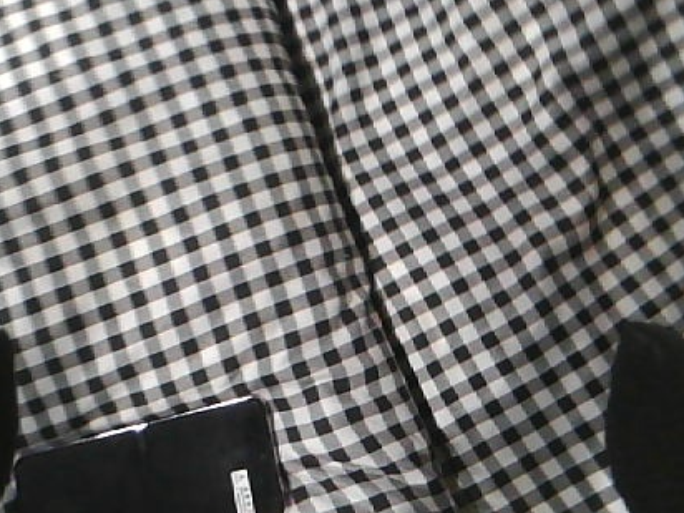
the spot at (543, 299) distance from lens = 0.568 m
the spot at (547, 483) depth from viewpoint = 0.555 m
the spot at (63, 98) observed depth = 0.530 m
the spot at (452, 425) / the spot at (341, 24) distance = 0.296 m
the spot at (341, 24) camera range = 0.600 m
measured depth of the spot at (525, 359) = 0.562 m
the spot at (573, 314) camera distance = 0.571 m
